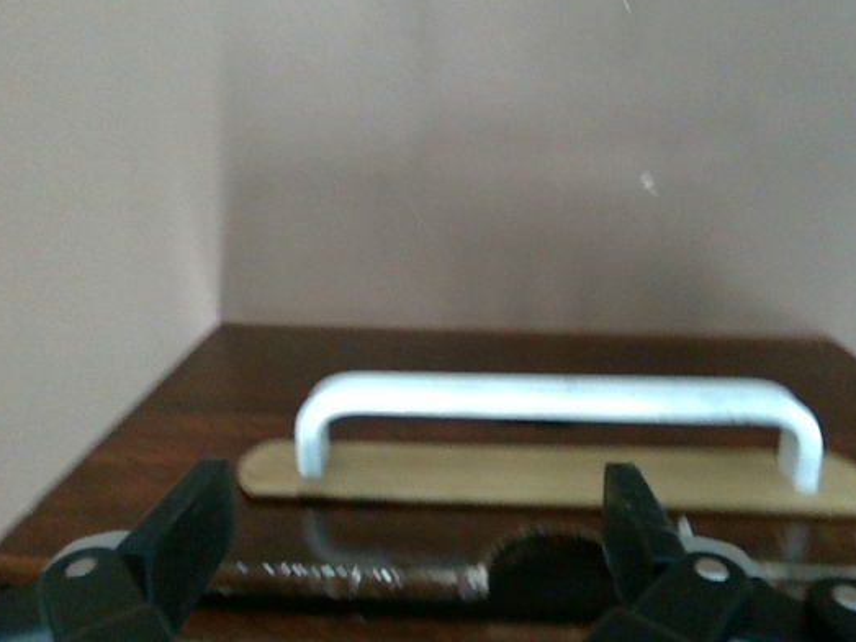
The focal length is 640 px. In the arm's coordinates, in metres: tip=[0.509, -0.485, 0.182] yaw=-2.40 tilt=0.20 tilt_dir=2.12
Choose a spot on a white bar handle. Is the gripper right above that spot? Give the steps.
White bar handle: pixel (558, 397)
Spot straight below the gripper: (430, 408)
Offset right in the picture ≈ 0.042 m
Offset up in the picture ≈ 0.004 m
Picture right, in the arm's axes = (cos(yaw), sin(yaw)) = (cos(-2.40), sin(-2.40)) = (-0.737, -0.675)
Picture up, in the arm's axes = (-sin(yaw), cos(yaw)) = (0.675, -0.737)
Move = offset right × picture right + offset up × picture up = 0.042 × (-0.737, -0.675) + 0.004 × (0.675, -0.737) = (-0.028, -0.031) m
Goal = tip + move = (0.509, -0.485) + (-0.028, -0.031) = (0.481, -0.516) m
Length of the move = √((-0.028)² + (-0.031)²) = 0.042 m
Lined up (within 0.02 m)? 0.042 ≥ 0.02, so no
